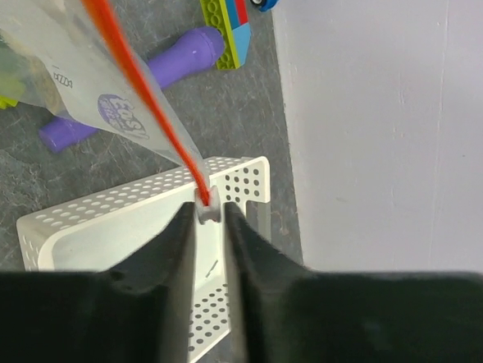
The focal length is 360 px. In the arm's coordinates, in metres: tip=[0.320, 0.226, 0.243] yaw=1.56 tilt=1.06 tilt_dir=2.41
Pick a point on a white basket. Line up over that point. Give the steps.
White basket: pixel (85, 241)
Going straight down, the gripper lands at: (1, 157)
Offset right in the picture ≈ 0.070 m
Offset up in the picture ≈ -0.095 m
Picture right, in the arm's axes = (cos(yaw), sin(yaw)) = (cos(1.56), sin(1.56)) = (0.011, 1.000)
Picture up, in the arm's axes = (-sin(yaw), cos(yaw)) = (-1.000, 0.011)
Move = offset right × picture right + offset up × picture up = 0.070 × (0.011, 1.000) + (-0.095) × (-1.000, 0.011) = (0.096, 0.069) m
Target = tip + move = (0.320, 0.226) + (0.096, 0.069) = (0.416, 0.295) m
Distance to move = √(0.096² + 0.069²) = 0.118 m
Lined up to begin with (within 0.02 m)? 0.118 ≥ 0.02, so no
